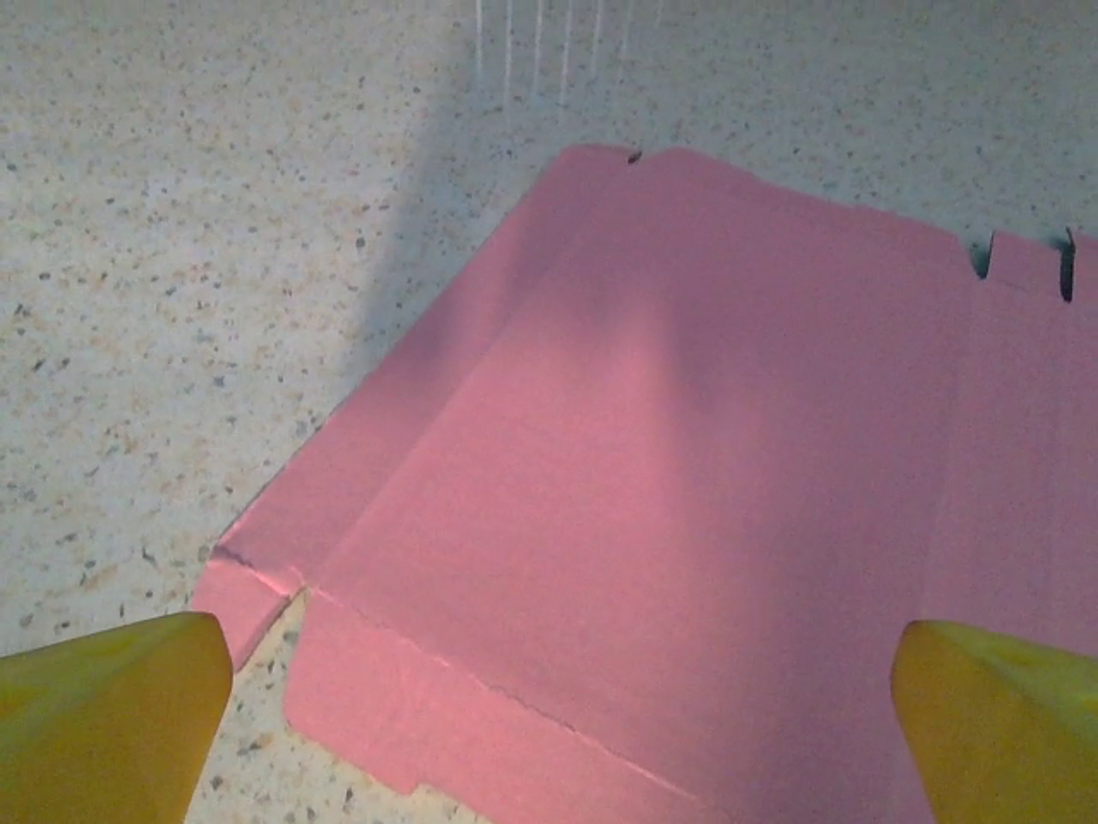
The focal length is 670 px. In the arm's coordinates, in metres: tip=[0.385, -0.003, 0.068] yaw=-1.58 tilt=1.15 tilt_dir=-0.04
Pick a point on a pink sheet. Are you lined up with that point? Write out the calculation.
Pink sheet: at (745, 433)
Spot straight below the gripper: (535, 751)
Offset right in the image ~ 0.058 m
Offset up in the image ~ 0.085 m
Image right, in the arm's axes = (cos(yaw), sin(yaw)) = (cos(-1.58), sin(-1.58)) = (-0.009, -1.000)
Image up, in the arm's axes = (-sin(yaw), cos(yaw)) = (1.000, -0.009)
Move = offset right * image right + offset up * image up = 0.058 * (-0.009, -1.000) + 0.085 * (1.000, -0.009) = (0.084, -0.059) m
Goal = tip + move = (0.385, -0.003) + (0.084, -0.059) = (0.469, -0.062) m
Distance to move = sqrt(0.084**2 + (-0.059)**2) = 0.103 m
Lined up (within 0.02 m)? 0.103 >= 0.02, so no
